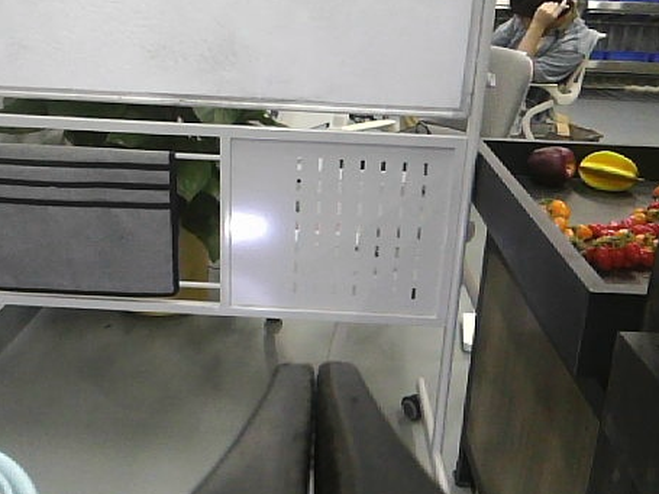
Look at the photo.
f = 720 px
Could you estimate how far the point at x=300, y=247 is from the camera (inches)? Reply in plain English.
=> The camera sees the point at x=300, y=247 at a depth of 54.5in.
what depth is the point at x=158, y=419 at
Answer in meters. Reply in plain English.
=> The distance from the camera to the point at x=158, y=419 is 1.760m.
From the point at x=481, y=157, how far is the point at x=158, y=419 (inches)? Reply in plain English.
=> The distance of the point at x=481, y=157 from the point at x=158, y=419 is about 40.2in.
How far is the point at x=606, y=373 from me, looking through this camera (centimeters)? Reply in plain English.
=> The range from the camera to the point at x=606, y=373 is 77.7cm.
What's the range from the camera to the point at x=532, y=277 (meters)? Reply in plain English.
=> The point at x=532, y=277 is at a depth of 0.959m.
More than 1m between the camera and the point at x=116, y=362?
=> Yes.
